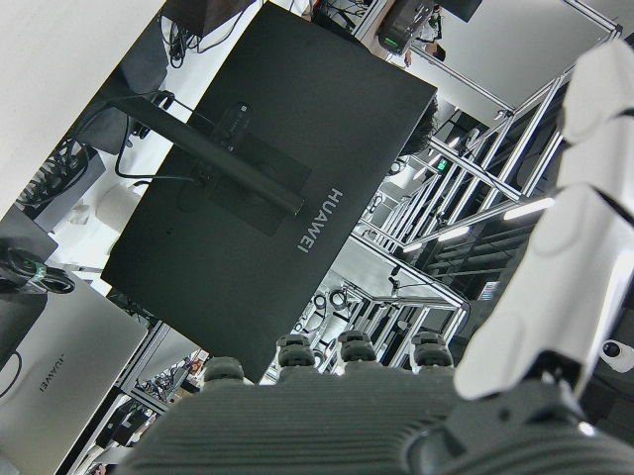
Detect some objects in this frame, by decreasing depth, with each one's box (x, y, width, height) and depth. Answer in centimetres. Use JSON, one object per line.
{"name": "silver laptop", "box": [0, 278, 146, 197], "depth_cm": 80.3}
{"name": "black cable", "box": [158, 10, 43, 58], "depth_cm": 74.8}
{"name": "black electronic device", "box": [103, 3, 333, 377], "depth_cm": 70.6}
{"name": "black cable", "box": [0, 247, 75, 47], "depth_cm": 60.2}

